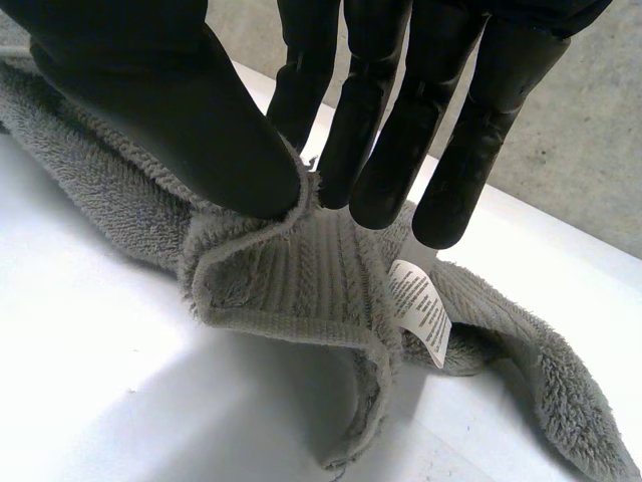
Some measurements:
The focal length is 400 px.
**Estimate, in the real 3D scene, the distance from the spot at 575,424 to the spot at 145,400. Use cm.**
approx. 18.7 centimeters

**Need depth of the spot at 258,346 from the camera. Use cm.**
approx. 17.6 centimeters

**Along the optical axis, what's the offset from the spot at 52,394 to the spot at 575,424? Use cm.**
approx. 4.7 centimeters

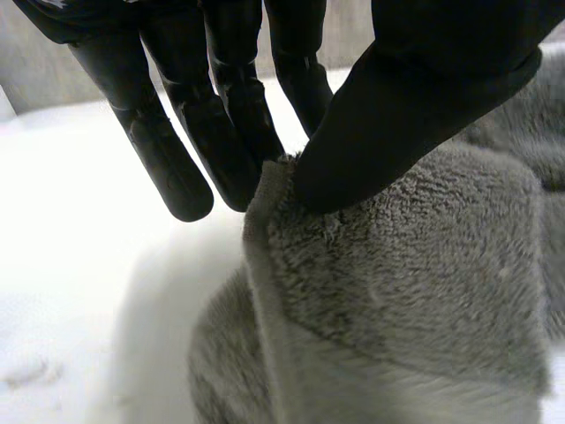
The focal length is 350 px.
**Estimate, in the real 3D scene, the distance from the spot at 55,197 to the spot at 66,91. Use cm.**
approx. 34.6 centimeters

**Need depth of the spot at 124,153 from the camera. Use cm.**
approx. 43.6 centimeters

**Along the optical axis, what's the offset from the spot at 49,287 to the spot at 21,31? Use cm.**
approx. 27.1 centimeters

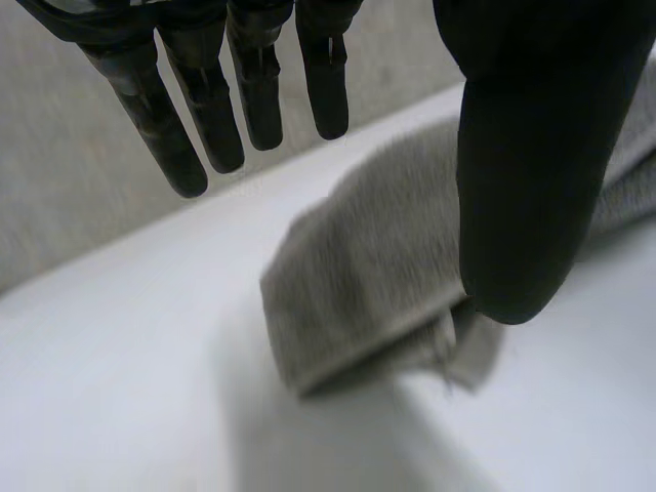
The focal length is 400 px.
**Estimate, in the real 3D scene, the distance from the spot at 508,442 to the spot at 620,311. Use cm.**
approx. 13.1 centimeters

**Need depth of the spot at 274,207 from the camera. Use cm.**
approx. 58.7 centimeters

**Along the optical axis, what's the offset from the spot at 603,377 to the spot at 56,283? Use cm.**
approx. 35.2 centimeters

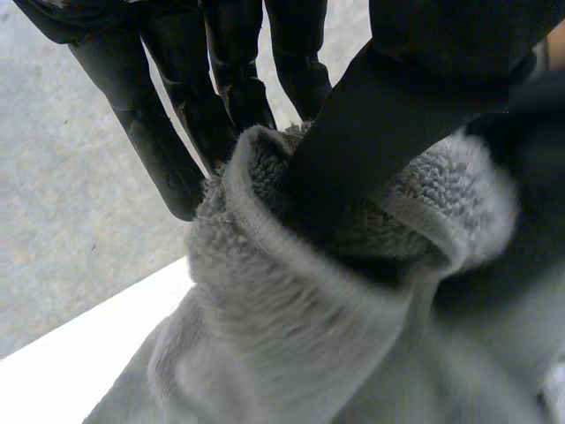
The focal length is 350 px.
**Estimate, in the real 3D scene, the distance from the spot at 47,272 to the spot at 53,76. Use cm.**
approx. 34.0 centimeters

**Need depth of the spot at 83,362 from the camera. Use cm.**
approx. 49.4 centimeters

**Along the optical axis, what's the offset from the spot at 81,362 to the spot at 80,246? Use cm.**
approx. 13.4 centimeters

